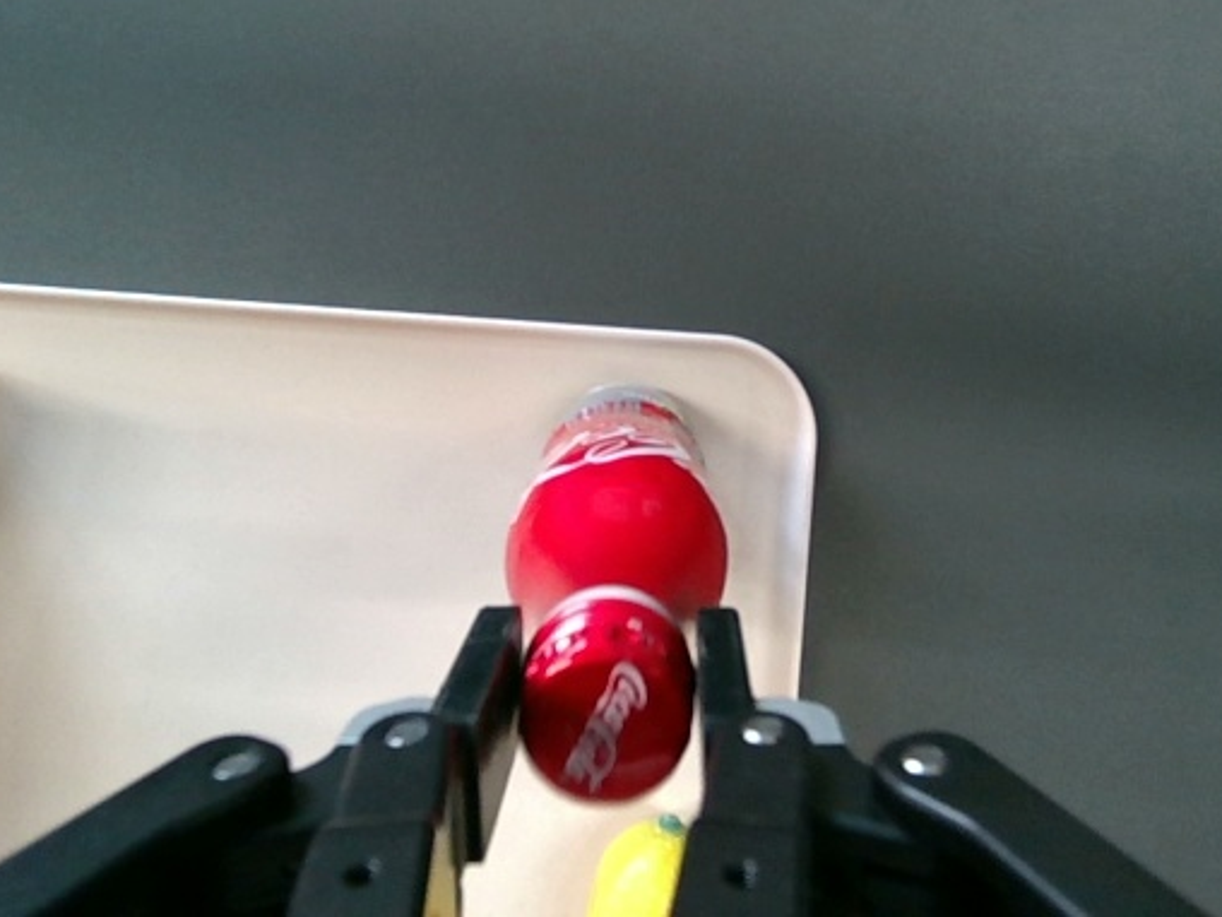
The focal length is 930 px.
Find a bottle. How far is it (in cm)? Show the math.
Pixel: (619, 542)
Edge pixels: (511, 594), (720, 594)
Size in pixels = 720 − 511 = 209 px
Physical size ≈ 3.8 cm
Distance from the camera = focal length × physical size ÷ size in pixels = 930 × 3.8 ÷ 209 = 16.9 cm
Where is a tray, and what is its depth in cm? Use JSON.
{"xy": [222, 518], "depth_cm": 32.6}
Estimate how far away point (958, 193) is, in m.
0.331
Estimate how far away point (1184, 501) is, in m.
0.328
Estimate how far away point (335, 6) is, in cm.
33.3
